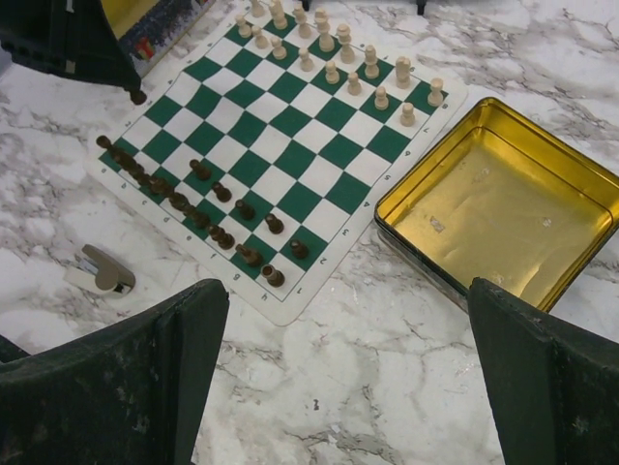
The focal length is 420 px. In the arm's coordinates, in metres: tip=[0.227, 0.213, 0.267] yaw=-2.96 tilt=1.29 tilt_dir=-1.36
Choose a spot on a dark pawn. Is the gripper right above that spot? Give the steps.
Dark pawn: pixel (299, 249)
Spot straight below the gripper: (386, 368)
Gap right in the image ≈ -0.081 m
Gap up in the image ≈ 0.111 m
Image right, in the arm's axes = (cos(yaw), sin(yaw)) = (cos(-2.96), sin(-2.96)) = (-0.984, -0.181)
Image up, in the arm's axes = (-sin(yaw), cos(yaw)) = (0.181, -0.984)
Move = gap right × image right + gap up × image up = -0.081 × (-0.984, -0.181) + 0.111 × (0.181, -0.984) = (0.100, -0.095) m
Target = tip + move = (0.227, 0.213) + (0.100, -0.095) = (0.327, 0.118) m
Distance to move = √(0.100² + (-0.095)²) = 0.138 m
Lined up (within 0.02 m)? 0.138 ≥ 0.02, so no
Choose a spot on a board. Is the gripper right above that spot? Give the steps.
Board: pixel (293, 140)
Spot straight below the gripper: (386, 368)
Gap right in the image ≈ -0.097 m
Gap up in the image ≈ 0.246 m
Image right, in the arm's axes = (cos(yaw), sin(yaw)) = (cos(-2.96), sin(-2.96)) = (-0.984, -0.181)
Image up, in the arm's axes = (-sin(yaw), cos(yaw)) = (0.181, -0.984)
Move = gap right × image right + gap up × image up = -0.097 × (-0.984, -0.181) + 0.246 × (0.181, -0.984) = (0.140, -0.225) m
Target = tip + move = (0.227, 0.213) + (0.140, -0.225) = (0.367, -0.012) m
Distance to move = √(0.140² + (-0.225)²) = 0.265 m
Lined up (within 0.02 m)? 0.265 ≥ 0.02, so no
